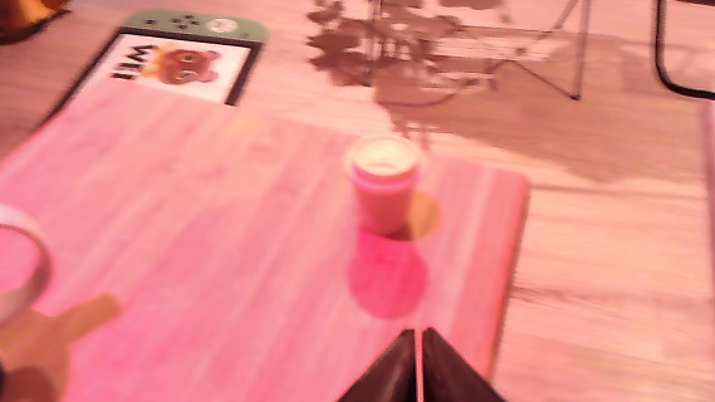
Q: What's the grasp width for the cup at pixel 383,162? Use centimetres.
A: about 2.8 centimetres
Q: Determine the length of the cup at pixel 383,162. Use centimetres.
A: about 4.8 centimetres
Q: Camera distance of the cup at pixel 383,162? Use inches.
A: about 9.8 inches
